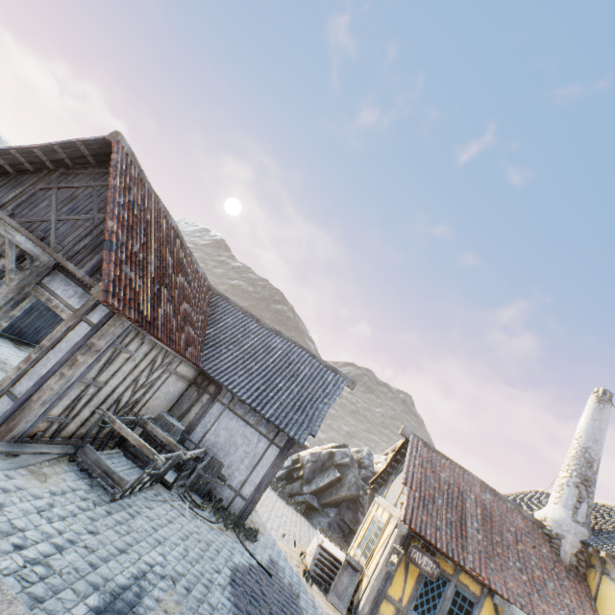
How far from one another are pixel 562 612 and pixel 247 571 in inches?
372

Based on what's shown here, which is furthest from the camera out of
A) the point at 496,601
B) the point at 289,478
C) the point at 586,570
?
the point at 289,478

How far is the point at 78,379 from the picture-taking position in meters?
6.08

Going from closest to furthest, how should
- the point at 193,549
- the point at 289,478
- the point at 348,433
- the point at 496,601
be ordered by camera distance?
the point at 193,549, the point at 496,601, the point at 289,478, the point at 348,433

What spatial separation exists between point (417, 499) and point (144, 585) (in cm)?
843

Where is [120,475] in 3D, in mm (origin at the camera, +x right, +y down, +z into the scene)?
(-3882, 3483, 6387)

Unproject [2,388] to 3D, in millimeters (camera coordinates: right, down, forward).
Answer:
(-5631, 1499, 5676)

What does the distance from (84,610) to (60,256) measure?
19.9 ft

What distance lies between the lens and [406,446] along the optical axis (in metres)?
12.8

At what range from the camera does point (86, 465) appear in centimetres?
641

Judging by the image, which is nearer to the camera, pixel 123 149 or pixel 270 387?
pixel 123 149

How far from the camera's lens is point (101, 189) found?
24.0ft

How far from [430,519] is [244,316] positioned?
9947 millimetres

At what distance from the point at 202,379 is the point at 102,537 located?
6.17 meters

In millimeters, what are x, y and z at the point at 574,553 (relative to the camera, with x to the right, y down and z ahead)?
(9187, 8492, 10594)

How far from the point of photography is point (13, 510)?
4.38 meters

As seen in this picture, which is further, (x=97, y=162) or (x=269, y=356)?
(x=269, y=356)

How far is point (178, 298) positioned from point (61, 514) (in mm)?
5607

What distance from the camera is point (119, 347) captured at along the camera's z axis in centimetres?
662

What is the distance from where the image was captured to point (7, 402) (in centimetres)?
564

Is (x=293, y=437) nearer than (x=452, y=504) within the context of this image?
Yes

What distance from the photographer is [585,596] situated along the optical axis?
32.1ft

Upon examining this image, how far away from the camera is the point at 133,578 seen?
474 centimetres
